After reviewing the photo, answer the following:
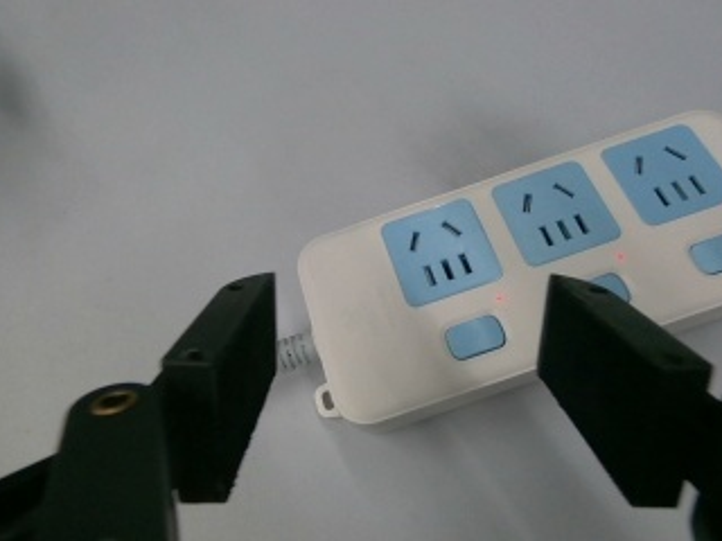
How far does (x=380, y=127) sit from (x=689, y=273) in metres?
0.141

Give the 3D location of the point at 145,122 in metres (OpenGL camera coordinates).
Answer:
(-0.115, 0.079, -0.259)

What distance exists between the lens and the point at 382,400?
153 mm

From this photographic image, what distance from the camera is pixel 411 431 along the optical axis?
17.4 cm

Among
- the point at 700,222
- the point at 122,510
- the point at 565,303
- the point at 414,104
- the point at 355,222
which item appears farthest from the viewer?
the point at 414,104

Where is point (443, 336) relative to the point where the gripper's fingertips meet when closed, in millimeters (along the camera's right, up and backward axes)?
(18, -13, -45)

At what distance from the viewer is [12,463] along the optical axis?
19.4 cm

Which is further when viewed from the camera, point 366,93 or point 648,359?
point 366,93

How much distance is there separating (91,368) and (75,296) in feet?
0.123

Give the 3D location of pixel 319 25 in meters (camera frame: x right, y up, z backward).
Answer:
(-0.023, 0.134, -0.268)

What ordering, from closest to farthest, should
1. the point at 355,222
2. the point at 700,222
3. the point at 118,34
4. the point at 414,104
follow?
the point at 700,222 → the point at 355,222 → the point at 414,104 → the point at 118,34

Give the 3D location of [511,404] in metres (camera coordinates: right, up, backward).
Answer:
(0.053, -0.047, -0.173)

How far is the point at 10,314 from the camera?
0.735 ft

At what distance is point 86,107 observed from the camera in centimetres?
27.2

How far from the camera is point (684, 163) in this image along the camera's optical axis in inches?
6.76

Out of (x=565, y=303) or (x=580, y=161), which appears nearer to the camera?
(x=565, y=303)

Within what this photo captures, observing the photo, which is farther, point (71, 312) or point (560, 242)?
point (71, 312)

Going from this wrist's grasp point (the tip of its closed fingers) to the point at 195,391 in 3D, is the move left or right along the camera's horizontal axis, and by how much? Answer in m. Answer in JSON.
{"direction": "left", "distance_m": 0.032}

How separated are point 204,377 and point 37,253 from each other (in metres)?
0.215

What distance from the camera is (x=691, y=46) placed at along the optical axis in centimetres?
22.4

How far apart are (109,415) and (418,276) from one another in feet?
0.382

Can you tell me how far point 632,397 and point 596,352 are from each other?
0.011m

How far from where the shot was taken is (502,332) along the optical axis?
156 millimetres

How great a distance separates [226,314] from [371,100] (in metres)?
0.183

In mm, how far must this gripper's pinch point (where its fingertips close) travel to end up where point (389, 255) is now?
61

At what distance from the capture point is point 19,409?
204mm

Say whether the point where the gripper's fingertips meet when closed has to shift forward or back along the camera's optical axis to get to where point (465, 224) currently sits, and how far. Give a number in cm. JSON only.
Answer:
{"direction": "forward", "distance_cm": 6.0}
